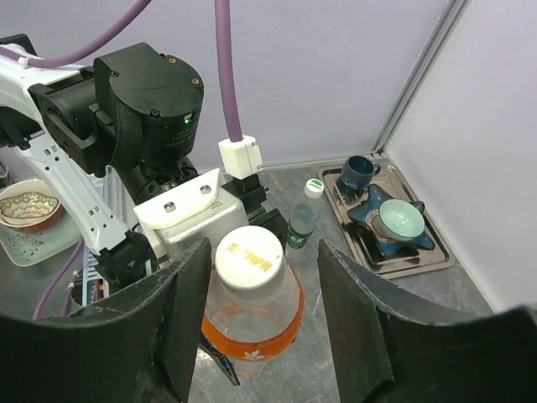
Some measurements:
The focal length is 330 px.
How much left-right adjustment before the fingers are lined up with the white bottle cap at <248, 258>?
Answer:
Left by 0.6 centimetres.
